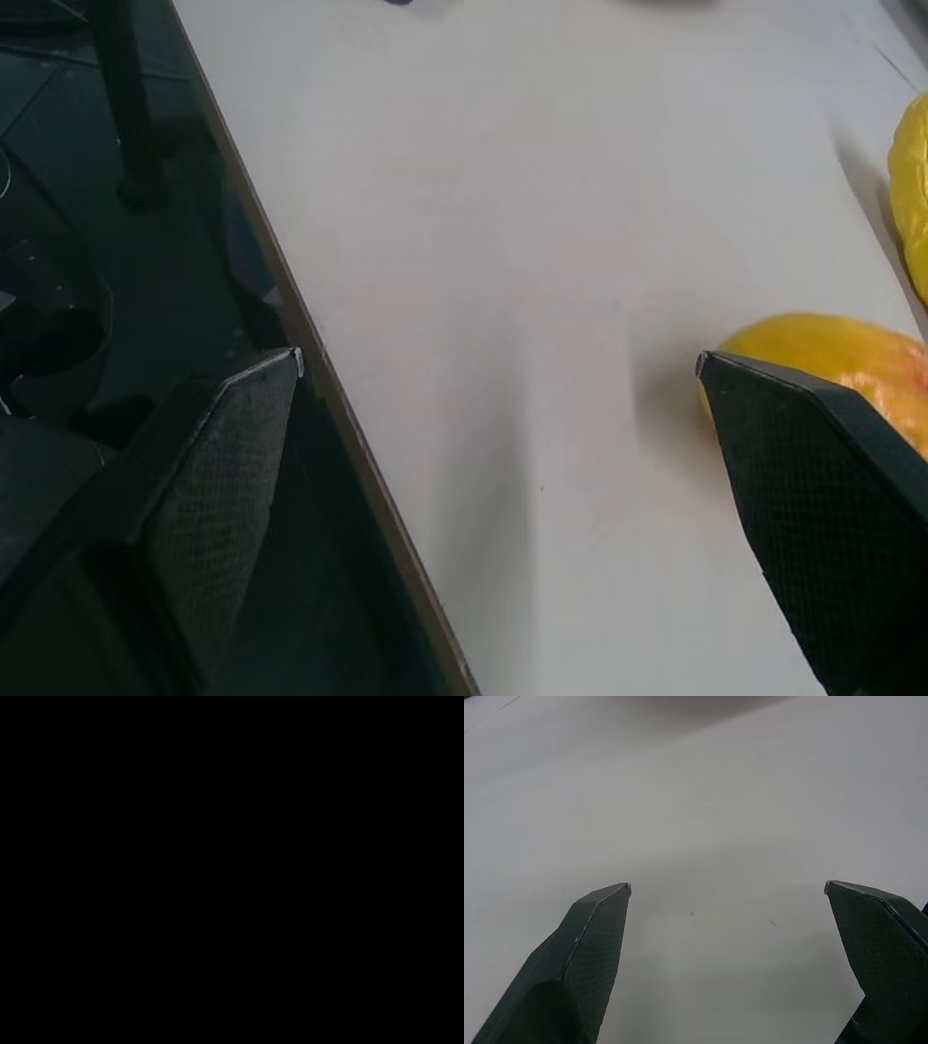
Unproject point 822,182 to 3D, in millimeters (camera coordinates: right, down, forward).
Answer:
(184, -83, 286)

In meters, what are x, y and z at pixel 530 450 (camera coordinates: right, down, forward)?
(0.020, 0.029, 0.160)

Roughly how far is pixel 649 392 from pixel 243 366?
0.431 feet

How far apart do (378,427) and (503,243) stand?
79 millimetres

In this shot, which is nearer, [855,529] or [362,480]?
[855,529]

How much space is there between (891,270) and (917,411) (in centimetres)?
15.7

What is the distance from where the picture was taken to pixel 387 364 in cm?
15.7

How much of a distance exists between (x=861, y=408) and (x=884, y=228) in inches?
10.95

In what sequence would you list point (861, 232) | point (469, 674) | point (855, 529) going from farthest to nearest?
point (861, 232) > point (469, 674) > point (855, 529)

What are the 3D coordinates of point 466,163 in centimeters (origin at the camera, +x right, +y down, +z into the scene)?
(0.3, -6.5, 20.4)

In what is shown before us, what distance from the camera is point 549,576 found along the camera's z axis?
0.143 m

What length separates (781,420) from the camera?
0.077 metres

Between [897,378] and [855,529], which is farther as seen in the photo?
[897,378]

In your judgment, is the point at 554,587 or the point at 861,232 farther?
the point at 861,232

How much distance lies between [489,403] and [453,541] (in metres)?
0.040

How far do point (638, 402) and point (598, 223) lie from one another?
0.072m

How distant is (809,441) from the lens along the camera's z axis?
2.77 inches

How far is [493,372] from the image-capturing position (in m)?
0.167

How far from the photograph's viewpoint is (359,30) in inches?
8.57

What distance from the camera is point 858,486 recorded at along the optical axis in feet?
0.204

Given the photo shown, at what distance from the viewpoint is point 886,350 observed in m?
0.156

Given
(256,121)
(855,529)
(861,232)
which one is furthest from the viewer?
(861,232)

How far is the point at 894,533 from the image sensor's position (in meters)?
0.058
